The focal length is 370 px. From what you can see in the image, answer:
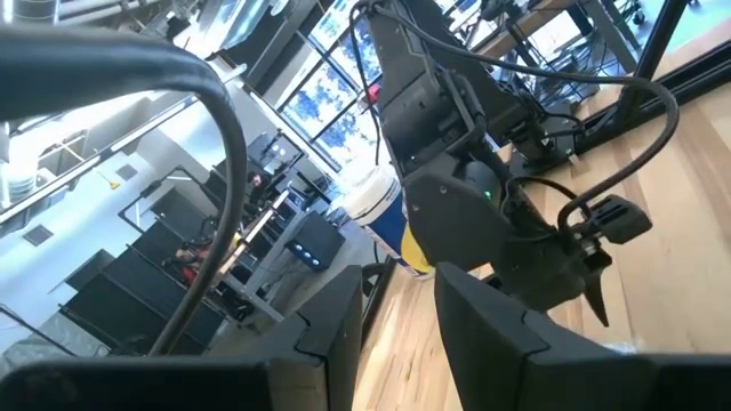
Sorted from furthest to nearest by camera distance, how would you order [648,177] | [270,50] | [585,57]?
1. [270,50]
2. [585,57]
3. [648,177]

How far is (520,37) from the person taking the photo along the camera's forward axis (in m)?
1.689

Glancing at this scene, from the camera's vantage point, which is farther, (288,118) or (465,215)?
(288,118)

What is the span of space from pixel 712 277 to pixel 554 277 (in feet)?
0.669

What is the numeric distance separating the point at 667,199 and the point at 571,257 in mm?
278

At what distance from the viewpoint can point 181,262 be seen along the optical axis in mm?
3710

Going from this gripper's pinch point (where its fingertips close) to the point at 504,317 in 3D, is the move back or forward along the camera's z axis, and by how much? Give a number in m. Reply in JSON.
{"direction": "back", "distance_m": 0.038}

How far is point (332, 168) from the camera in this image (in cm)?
538.3

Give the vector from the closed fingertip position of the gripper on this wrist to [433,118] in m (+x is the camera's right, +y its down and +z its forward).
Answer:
(0.041, -0.090, 0.180)

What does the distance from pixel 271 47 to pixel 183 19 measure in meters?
1.384

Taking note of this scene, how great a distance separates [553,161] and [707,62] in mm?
236

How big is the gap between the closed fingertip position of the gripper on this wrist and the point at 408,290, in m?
0.628

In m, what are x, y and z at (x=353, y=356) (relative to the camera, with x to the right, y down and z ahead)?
(-0.003, 0.034, 0.084)

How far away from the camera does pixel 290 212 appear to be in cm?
412.8

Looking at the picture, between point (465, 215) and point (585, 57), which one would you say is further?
point (585, 57)

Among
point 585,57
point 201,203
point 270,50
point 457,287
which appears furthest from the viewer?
point 270,50

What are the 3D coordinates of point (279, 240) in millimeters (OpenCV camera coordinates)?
(-922, 327, 3854)

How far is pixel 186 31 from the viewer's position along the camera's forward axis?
149.85 inches

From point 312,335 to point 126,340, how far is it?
14.234 ft

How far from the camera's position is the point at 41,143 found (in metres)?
3.009

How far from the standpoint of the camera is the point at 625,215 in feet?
0.947

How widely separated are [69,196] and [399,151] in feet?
15.302

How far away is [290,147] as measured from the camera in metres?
4.854

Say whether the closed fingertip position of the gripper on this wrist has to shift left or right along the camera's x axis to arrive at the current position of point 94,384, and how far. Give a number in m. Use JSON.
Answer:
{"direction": "left", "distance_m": 0.036}

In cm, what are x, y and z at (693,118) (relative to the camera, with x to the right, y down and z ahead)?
(44.0, -12.2, 49.4)

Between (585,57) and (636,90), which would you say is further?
(585,57)

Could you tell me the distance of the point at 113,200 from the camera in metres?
3.934
